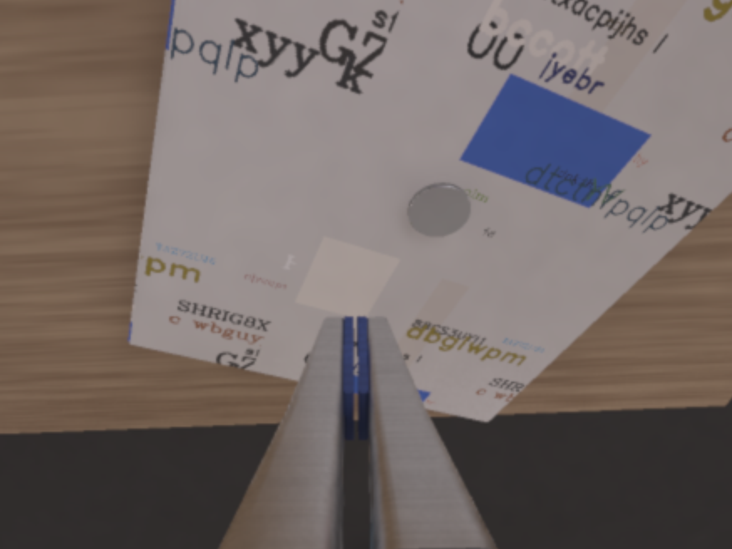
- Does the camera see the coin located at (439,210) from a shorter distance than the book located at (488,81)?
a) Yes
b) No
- b
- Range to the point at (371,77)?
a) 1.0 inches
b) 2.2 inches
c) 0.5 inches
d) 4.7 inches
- d
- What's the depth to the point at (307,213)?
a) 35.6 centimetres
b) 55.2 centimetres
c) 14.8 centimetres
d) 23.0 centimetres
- c
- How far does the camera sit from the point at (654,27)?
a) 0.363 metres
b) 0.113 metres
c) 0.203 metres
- b
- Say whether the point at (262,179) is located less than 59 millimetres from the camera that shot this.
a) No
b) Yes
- a
